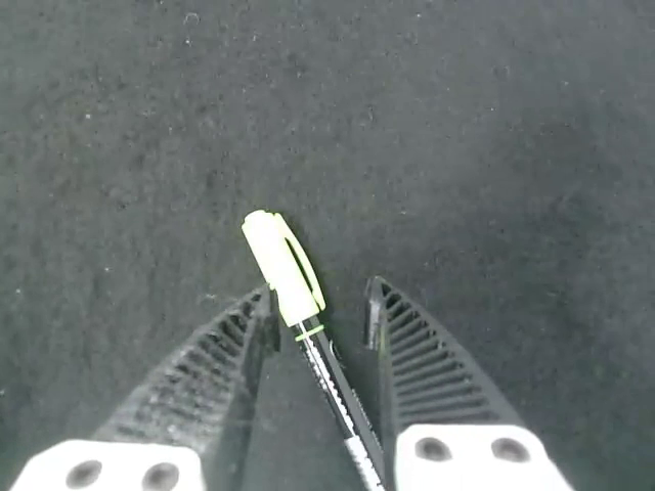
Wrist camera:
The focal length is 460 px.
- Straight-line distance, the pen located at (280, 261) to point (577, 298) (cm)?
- 10.7 centimeters
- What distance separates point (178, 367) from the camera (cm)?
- 9.6 centimeters
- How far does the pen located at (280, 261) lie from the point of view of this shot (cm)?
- 15.7 centimeters
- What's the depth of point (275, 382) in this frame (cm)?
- 15.8 centimeters
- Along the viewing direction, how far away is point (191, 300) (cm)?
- 16.2 centimeters
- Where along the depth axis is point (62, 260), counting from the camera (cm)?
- 16.4 centimeters
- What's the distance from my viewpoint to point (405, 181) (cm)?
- 17.4 centimeters
